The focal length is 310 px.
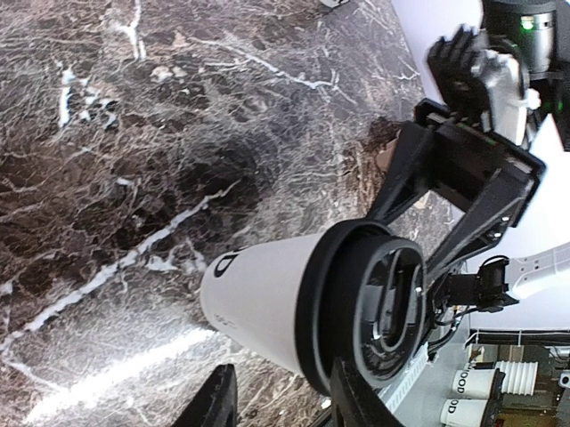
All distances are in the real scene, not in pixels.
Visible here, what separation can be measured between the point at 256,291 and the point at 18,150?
0.498 feet

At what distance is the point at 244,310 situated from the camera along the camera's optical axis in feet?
0.470

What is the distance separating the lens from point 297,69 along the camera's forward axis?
29.0 cm

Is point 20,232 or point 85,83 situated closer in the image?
point 20,232

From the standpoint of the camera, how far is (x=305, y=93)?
0.969 feet

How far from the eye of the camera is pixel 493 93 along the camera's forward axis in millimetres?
100

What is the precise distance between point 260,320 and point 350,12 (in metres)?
0.472

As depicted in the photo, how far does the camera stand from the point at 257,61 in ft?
0.831

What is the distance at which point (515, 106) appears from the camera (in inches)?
4.93

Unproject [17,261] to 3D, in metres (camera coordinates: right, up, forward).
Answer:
(-0.138, -0.025, 0.120)

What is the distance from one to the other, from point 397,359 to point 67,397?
0.182 meters

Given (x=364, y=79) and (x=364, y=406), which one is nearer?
(x=364, y=406)

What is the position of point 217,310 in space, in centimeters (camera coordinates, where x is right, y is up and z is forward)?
(-3.5, -5.6, 16.9)

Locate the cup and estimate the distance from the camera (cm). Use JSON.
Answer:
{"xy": [267, 303], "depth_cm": 12.9}

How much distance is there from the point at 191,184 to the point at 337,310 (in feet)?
0.438

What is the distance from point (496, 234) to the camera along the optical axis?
16.5 cm

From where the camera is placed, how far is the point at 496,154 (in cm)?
14.9
